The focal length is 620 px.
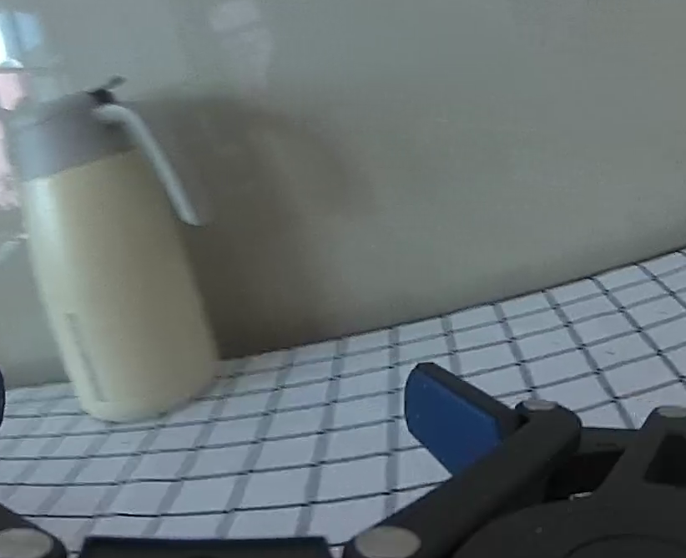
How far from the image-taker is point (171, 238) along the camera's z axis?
1.626 feet

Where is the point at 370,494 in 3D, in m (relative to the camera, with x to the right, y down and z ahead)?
(0.019, 0.121, 0.339)

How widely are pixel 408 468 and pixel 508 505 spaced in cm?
29.2

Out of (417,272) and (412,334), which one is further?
(417,272)

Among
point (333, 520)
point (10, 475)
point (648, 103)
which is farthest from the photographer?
point (648, 103)

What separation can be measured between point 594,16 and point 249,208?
37.2 centimetres

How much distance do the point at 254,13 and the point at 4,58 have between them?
0.274 m

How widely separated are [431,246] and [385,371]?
0.142 meters

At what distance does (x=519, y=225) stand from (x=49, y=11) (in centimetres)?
50.4

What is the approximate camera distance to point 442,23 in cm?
51.7

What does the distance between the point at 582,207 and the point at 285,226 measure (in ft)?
0.919

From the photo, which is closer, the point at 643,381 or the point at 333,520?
the point at 333,520

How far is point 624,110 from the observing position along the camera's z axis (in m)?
0.524

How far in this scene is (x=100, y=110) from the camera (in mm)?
447

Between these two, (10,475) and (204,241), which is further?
(204,241)

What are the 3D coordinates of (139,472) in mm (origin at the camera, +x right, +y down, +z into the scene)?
(-138, 139, 411)

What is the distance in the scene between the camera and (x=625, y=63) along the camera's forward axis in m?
0.512

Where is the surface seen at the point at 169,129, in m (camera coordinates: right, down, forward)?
(-0.161, -0.140, 0.561)

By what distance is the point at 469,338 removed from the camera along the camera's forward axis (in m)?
0.496

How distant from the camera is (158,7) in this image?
0.529 meters

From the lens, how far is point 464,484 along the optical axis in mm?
75

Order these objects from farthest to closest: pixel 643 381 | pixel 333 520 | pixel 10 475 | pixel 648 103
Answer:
pixel 648 103 > pixel 10 475 > pixel 643 381 > pixel 333 520

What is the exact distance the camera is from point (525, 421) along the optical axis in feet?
0.318
